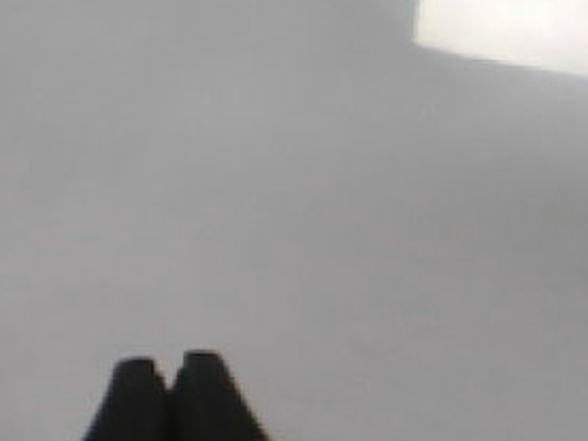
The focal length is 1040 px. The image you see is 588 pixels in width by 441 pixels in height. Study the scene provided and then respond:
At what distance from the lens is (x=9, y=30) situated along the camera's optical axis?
18.7 cm

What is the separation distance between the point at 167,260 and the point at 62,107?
3.4 cm

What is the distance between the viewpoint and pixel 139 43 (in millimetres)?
182

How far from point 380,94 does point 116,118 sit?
1.80 inches

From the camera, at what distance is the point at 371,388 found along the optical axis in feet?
0.54

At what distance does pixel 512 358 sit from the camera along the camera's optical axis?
0.532 feet

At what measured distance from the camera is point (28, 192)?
7.06 inches

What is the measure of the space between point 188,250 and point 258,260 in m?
0.01

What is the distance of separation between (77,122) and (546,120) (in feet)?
0.26

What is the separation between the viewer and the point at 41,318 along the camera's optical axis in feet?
0.57

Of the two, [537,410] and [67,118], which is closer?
[537,410]

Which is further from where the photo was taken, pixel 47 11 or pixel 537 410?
pixel 47 11

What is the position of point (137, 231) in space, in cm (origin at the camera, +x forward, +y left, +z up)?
(17.5, 2.6, -0.2)

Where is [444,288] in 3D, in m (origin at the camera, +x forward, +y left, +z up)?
(0.166, -0.023, -0.010)

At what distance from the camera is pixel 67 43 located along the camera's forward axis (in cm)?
18.4

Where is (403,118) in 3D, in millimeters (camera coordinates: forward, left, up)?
(172, -18, 17)

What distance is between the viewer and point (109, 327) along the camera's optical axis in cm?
17.2

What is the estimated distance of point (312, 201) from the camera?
0.563 ft

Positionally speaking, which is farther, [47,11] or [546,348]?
[47,11]

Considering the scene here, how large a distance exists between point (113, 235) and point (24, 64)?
0.04 metres

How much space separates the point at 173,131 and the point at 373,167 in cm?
3.5
